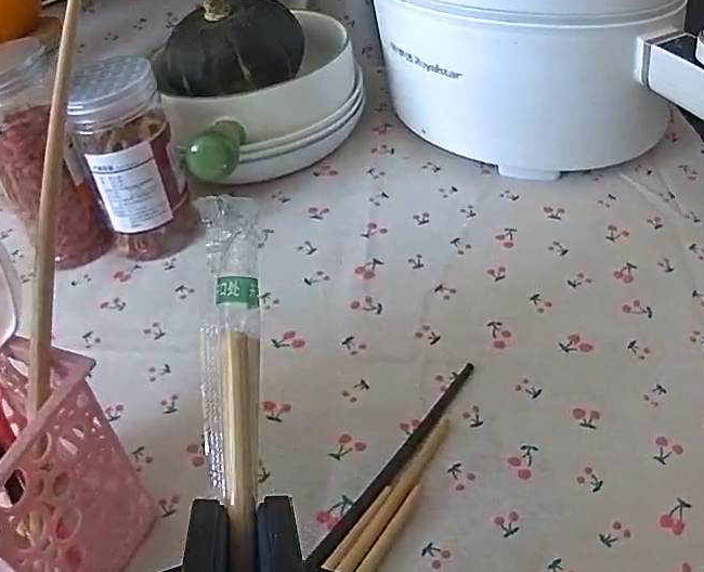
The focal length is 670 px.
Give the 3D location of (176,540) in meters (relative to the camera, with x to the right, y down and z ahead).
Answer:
(-0.075, 0.111, 0.270)

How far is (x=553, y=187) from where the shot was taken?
0.428 m

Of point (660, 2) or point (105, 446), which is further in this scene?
point (660, 2)

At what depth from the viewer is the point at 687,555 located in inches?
9.41

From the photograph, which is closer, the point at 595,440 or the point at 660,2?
the point at 595,440

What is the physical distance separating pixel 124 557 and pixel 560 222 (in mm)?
310

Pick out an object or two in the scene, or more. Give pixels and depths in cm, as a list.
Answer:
- pink perforated plastic utensil basket (14, 492): 19.3 cm
- cherry-print cloth tabletop (621, 367): 31.7 cm
- single wooden chopstick (50, 219): 20.7 cm

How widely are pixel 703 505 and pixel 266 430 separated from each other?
0.679 feet

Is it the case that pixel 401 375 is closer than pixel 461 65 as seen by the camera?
Yes

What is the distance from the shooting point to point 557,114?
1.276 ft

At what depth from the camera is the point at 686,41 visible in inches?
13.67

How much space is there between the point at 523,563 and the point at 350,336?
0.150 m

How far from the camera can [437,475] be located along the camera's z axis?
0.283 m

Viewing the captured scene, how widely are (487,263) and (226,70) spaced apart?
20.6 centimetres

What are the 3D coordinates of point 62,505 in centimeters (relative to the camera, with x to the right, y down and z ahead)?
(-10.4, 7.9, 21.6)

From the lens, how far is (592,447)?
0.934ft

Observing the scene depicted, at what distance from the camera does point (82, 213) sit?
39.7 centimetres

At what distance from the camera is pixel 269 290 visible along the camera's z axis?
0.380m
